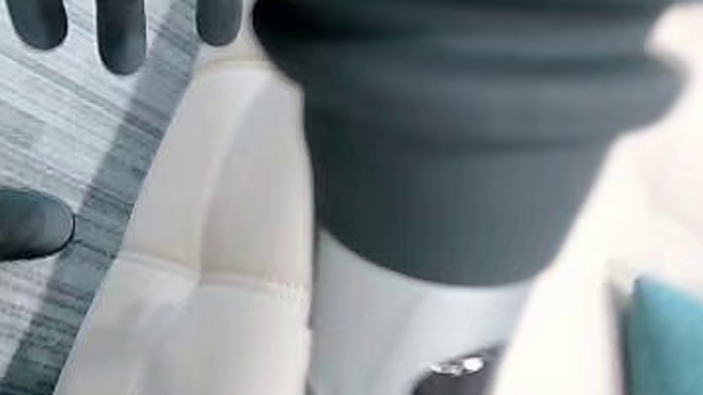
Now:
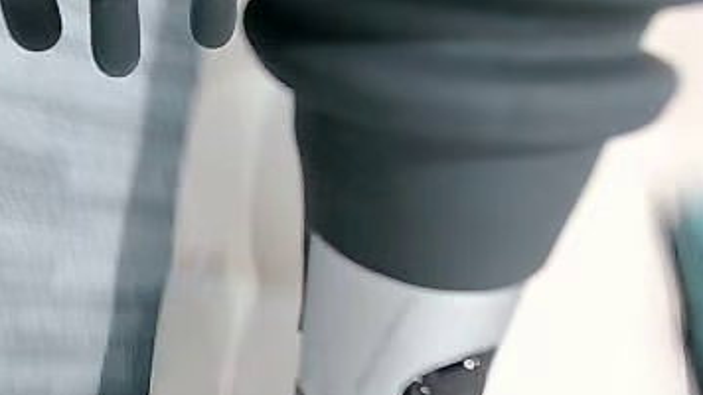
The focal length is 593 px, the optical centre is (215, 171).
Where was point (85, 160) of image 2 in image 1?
[56, 135]
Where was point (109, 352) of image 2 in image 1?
[30, 336]
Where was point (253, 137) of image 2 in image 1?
[229, 134]
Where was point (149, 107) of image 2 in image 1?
[133, 101]
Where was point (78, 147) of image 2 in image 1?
[52, 119]
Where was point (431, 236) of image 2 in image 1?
on the gripper
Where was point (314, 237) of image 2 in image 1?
on the gripper
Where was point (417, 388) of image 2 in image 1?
on the gripper
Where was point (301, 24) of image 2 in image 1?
on the gripper
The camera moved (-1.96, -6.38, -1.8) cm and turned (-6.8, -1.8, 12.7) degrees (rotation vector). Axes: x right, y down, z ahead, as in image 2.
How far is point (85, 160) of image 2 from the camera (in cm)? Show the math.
Same point in image 1: (56, 135)
Lens distortion: small
Corrected for the turn = (56, 135) rotated by (6.8, 1.8, -12.7) degrees = (62, 99)
Parallax in y = 99 - 160 = -61 px
Pixels from centre = 99 - 171 = -72 px
Depth = (focal length · move down - pixels from centre · move ahead) / parallax = (593 · (-6.38) - (-72) · (-1.8)) / (-61) = (-3783.34 - 129.6) / (-61) = -3912.94 / (-61) = 64.1 cm
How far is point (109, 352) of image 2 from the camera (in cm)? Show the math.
Same point in image 1: (30, 336)
Lens distortion: small
Corrected for the turn = (30, 336) rotated by (6.8, 1.8, -12.7) degrees = (87, 295)
Parallax in y = 295 - 352 = -57 px
Pixels from centre = 295 - 171 = 124 px
Depth = (focal length · move down - pixels from centre · move ahead) / parallax = (593 · (-6.38) - 124 · (-1.8)) / (-57) = (-3783.34 - (-223.2)) / (-57) = -3560.14 / (-57) = 62.5 cm
